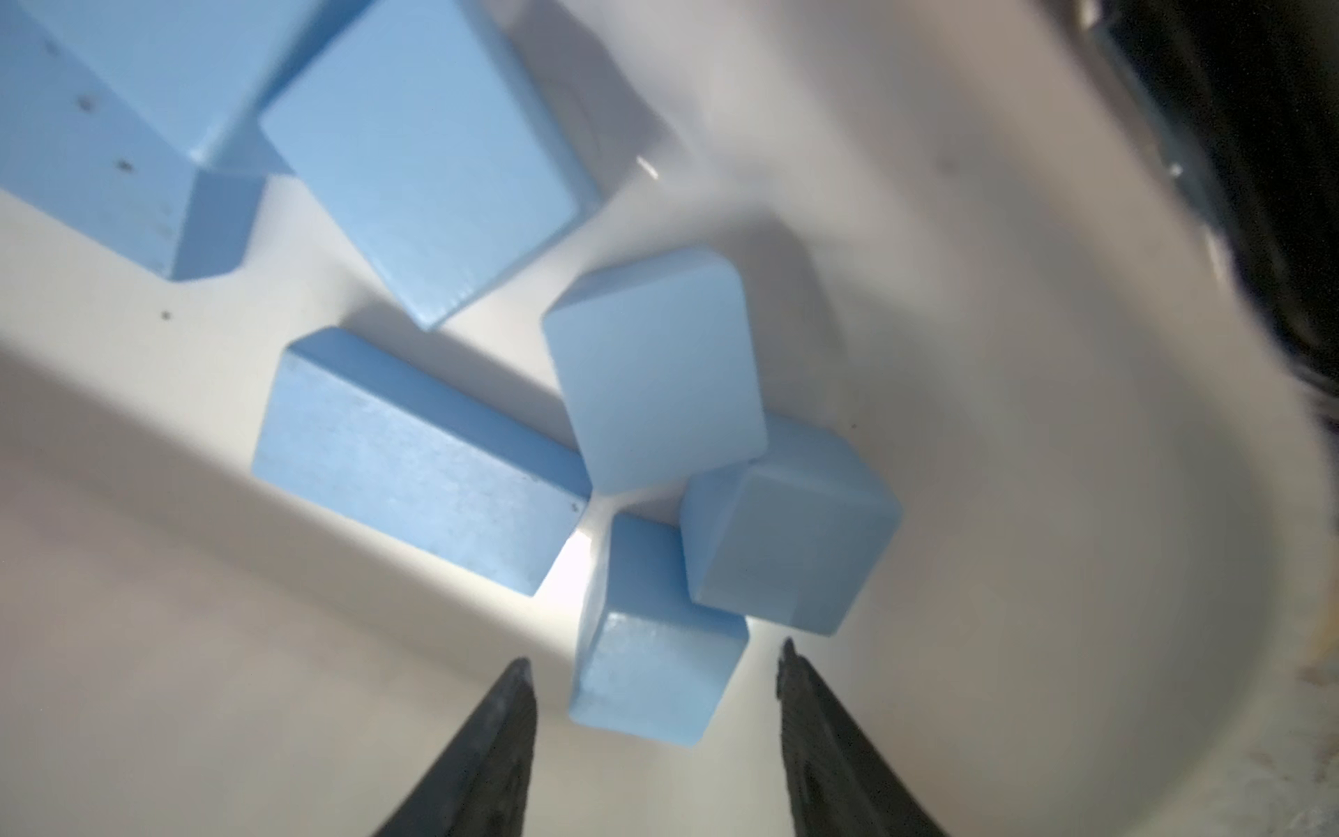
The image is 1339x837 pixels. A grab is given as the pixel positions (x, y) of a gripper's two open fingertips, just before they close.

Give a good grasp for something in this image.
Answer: [[574, 488], [904, 431]]

